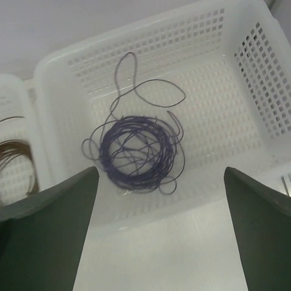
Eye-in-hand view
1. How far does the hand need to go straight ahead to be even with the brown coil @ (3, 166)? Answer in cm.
The remaining forward travel before the fingers are even with the brown coil @ (3, 166) is 16.0 cm.
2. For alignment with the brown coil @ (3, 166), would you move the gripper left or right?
Aligning the TCP with the brown coil @ (3, 166) requires a shift to the left.
